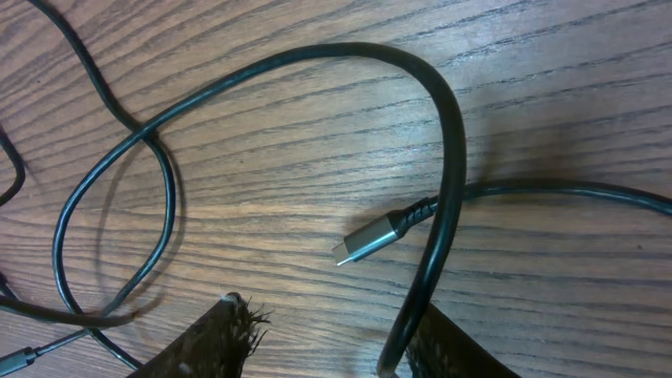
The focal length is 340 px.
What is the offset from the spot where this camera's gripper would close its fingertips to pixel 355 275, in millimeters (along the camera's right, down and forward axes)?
(10, 4, 55)

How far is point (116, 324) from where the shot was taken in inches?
8.48

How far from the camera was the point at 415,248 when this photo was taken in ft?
0.448

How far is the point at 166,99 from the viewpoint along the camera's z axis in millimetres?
171

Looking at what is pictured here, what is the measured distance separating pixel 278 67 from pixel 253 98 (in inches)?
0.72

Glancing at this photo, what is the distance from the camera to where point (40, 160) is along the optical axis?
8.77 inches

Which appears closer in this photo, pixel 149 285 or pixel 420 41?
pixel 420 41

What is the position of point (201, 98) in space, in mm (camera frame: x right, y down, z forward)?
(-62, -42, 159)

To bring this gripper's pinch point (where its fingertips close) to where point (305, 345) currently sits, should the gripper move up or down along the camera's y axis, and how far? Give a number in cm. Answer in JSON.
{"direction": "down", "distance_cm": 4.4}

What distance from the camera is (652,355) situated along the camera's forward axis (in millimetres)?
113

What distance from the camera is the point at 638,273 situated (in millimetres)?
109

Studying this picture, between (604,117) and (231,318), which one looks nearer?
(231,318)

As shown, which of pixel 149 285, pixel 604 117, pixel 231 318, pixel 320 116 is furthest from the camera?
pixel 149 285

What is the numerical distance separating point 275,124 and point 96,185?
13.4 centimetres

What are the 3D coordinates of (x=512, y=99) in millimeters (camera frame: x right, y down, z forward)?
(60, -29, 113)

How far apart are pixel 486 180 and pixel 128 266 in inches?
8.17

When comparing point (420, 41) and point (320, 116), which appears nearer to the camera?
point (420, 41)

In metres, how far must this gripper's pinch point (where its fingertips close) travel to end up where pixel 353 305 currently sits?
0.061

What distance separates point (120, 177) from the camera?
196 millimetres

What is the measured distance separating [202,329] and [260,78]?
109 mm

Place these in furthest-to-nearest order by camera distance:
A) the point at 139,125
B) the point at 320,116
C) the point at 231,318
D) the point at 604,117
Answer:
1. the point at 139,125
2. the point at 320,116
3. the point at 604,117
4. the point at 231,318

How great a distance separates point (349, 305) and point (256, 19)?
0.428 feet

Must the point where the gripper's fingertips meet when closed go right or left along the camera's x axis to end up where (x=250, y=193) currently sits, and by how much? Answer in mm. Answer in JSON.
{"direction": "left", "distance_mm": 39}

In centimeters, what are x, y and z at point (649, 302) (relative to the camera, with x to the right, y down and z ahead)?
(10.3, 3.8, 11.0)

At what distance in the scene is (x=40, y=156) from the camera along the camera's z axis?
22.2cm

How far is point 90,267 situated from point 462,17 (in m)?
0.258

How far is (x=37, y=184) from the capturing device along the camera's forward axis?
230 millimetres
